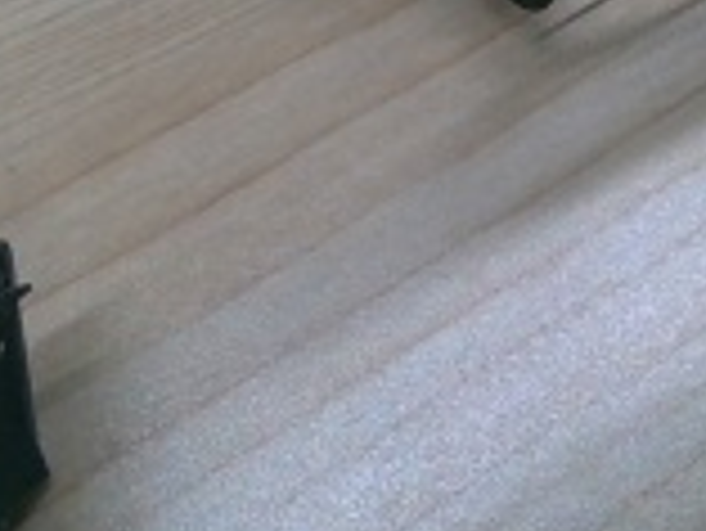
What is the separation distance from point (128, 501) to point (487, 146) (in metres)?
0.05

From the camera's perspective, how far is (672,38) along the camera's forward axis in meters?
0.12

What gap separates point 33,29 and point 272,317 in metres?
0.05

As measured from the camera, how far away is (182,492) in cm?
9.8

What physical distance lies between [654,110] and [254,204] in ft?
0.16

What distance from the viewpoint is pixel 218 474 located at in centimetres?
9.8

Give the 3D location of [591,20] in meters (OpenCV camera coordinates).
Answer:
(0.030, -0.030, 0.119)

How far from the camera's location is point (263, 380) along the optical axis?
0.334ft

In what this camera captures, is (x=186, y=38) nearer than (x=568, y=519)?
No

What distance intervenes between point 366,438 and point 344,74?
0.145 ft

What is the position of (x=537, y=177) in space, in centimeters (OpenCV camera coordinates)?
(2.1, -1.0, 11.0)

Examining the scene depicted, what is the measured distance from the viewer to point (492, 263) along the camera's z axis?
0.347 feet

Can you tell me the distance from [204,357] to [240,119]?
29 mm

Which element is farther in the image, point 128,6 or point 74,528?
point 128,6

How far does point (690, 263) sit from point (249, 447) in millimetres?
51

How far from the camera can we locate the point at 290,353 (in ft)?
0.34

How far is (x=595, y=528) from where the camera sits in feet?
0.31

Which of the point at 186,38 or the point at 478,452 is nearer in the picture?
the point at 478,452

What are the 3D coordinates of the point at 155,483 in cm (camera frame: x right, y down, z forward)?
(-1.9, 2.1, 9.8)

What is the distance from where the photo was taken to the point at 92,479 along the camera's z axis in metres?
0.10

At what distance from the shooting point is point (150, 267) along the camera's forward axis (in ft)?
0.35
